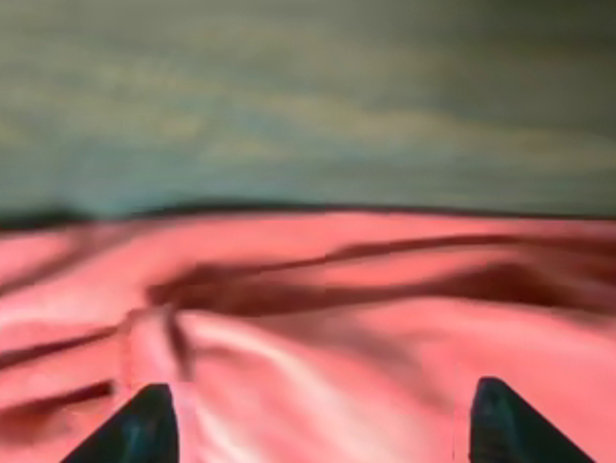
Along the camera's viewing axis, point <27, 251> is 25.1 cm out.
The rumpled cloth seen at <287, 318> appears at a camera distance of 24.2 cm.
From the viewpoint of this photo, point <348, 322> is 24.3 cm away.
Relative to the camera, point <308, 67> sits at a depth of 24.0 cm.
